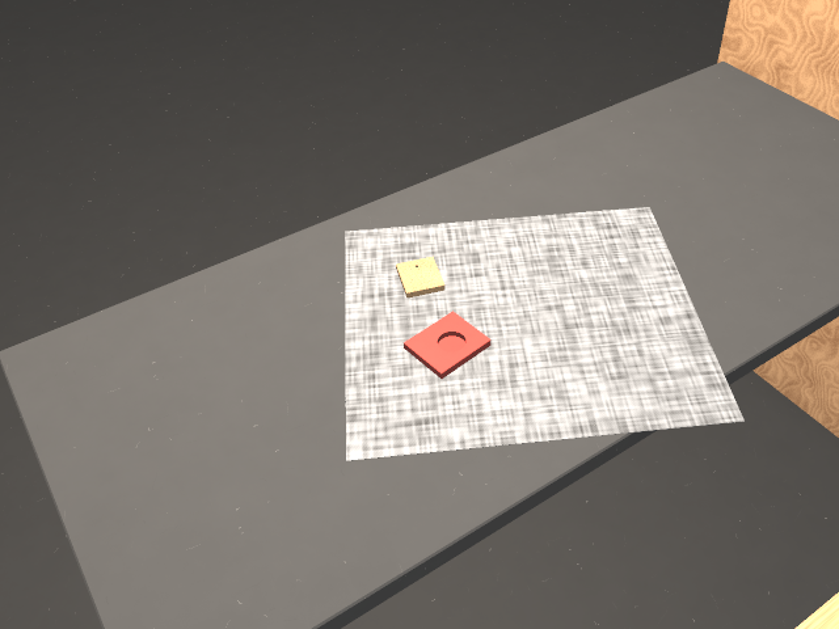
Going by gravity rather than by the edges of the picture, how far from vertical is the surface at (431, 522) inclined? 90 deg.
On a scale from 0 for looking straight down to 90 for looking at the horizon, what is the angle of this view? 46 deg.
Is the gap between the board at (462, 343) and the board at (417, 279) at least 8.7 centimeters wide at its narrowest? No.
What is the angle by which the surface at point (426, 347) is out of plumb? 90 deg.
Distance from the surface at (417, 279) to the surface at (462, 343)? 12.5 centimeters.
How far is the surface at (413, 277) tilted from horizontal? 0 deg.
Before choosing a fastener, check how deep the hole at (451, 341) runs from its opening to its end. 0.8 centimeters.
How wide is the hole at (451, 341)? 3.5 centimeters.
